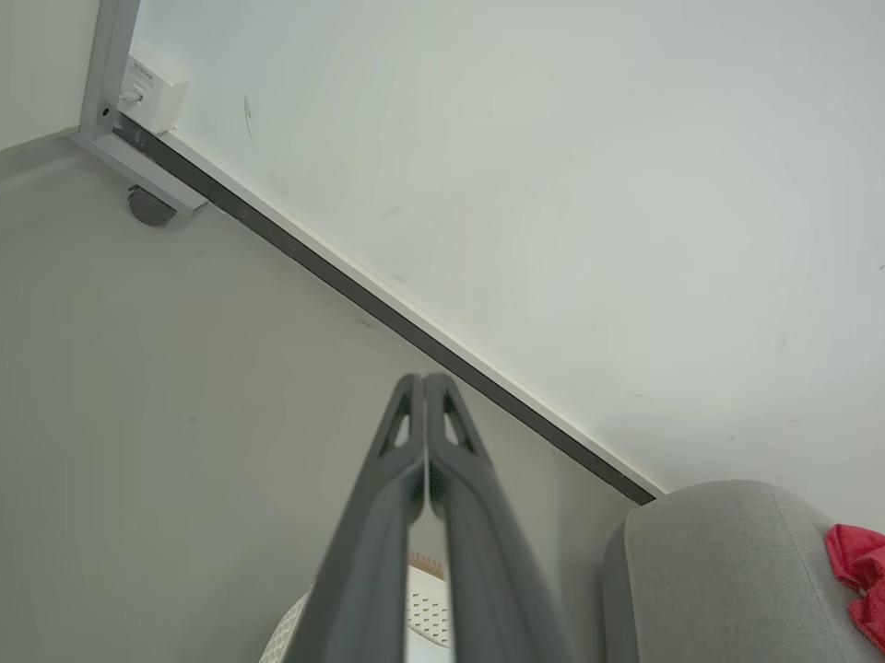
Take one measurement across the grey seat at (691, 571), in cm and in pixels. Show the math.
Real size ≈ 28.9 cm
Endpoints: (603, 571), (830, 571)
Size in pixels = 830 - 603 = 227 px
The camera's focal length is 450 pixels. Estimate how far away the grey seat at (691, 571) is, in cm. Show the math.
Depth = focal length × real size / size in pixels = 450 × 28.9 / 227 = 57.3 cm
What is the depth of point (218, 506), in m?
0.498
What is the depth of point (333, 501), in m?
0.581
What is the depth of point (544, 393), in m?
0.873
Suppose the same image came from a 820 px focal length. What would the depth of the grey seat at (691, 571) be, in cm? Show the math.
Depth = focal length × real size / size in pixels = 820 × 28.9 / 227 = 104.4 cm
